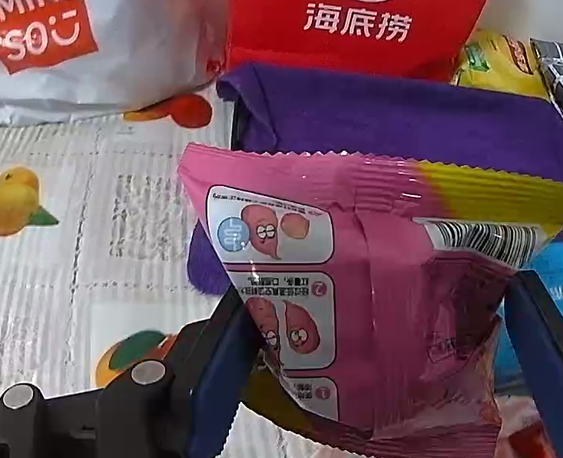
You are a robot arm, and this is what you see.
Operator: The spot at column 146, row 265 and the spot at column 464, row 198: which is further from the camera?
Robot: the spot at column 146, row 265
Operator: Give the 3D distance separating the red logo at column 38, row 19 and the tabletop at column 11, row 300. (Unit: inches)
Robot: 7.9 in
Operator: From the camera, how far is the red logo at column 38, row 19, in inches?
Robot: 11.9 in
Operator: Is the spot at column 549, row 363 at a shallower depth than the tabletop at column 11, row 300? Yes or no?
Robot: yes
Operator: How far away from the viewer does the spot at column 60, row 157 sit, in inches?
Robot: 14.2 in
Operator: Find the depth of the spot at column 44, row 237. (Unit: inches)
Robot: 12.3 in
